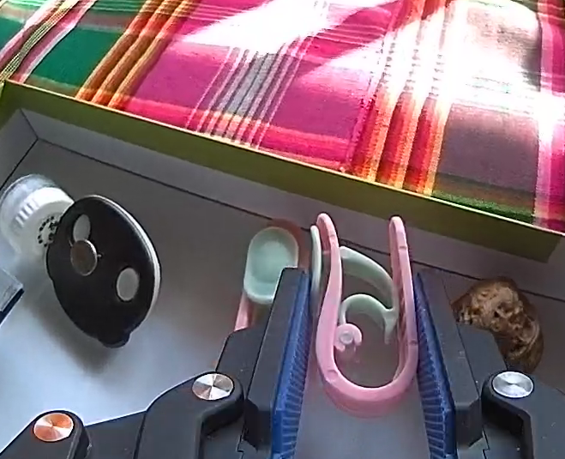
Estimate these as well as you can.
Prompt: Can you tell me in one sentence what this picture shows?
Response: A two-fingered gripper reaches into a shallow box holding pink and pale green plastic pieces, a black disc-like object and a few other small items.

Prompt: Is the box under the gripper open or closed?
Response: The box is open, so the things inside it can be seen.

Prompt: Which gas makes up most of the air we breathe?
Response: Nitrogen

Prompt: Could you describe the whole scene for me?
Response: A shallow box with a green rim and a greyish inside sits by a brightly striped, mostly pink cloth lit by patches of strong light. Inside it are pink and pale green plastic pieces, a black rounded object with silvery circles, a white-capped item and a rough brown lump. Two dark gripper fingers with blue ridged inner sides reach in from the bottom, on either side of a pink U-shaped piece.

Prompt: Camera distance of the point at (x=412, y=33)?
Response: Approximately 21.8 centimetres.

